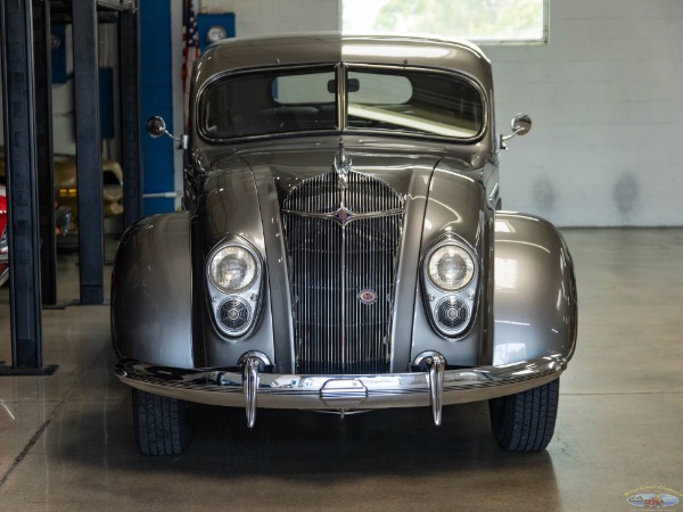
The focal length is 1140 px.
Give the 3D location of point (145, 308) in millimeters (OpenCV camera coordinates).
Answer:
(-801, 216, 4656)

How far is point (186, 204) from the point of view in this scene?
6.00m

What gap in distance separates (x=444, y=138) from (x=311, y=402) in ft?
6.75

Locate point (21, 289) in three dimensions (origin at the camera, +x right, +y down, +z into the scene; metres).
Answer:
(-1.79, 0.19, 6.36)

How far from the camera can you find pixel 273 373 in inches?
172

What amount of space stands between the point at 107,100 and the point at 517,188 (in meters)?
5.17

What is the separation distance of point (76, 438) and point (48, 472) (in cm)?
49

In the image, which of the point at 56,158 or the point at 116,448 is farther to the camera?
the point at 56,158

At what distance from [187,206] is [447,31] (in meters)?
8.83

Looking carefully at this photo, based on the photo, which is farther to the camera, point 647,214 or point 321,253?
point 647,214

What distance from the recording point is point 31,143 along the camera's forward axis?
21.0 ft

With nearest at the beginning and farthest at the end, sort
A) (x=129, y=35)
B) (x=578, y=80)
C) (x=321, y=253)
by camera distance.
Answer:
1. (x=321, y=253)
2. (x=129, y=35)
3. (x=578, y=80)

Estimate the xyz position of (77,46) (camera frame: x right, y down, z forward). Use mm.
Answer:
(-1980, -1578, 8570)

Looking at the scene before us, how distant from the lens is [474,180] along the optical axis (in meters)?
5.15

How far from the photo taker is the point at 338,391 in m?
4.22

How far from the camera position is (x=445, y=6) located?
14.1 meters

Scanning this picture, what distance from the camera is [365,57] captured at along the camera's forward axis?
19.7ft

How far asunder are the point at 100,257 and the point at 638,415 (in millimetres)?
4654

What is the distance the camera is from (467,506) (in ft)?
14.2

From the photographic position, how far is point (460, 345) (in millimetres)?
4508

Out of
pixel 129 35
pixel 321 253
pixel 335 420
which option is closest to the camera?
pixel 321 253

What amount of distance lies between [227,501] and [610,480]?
155cm
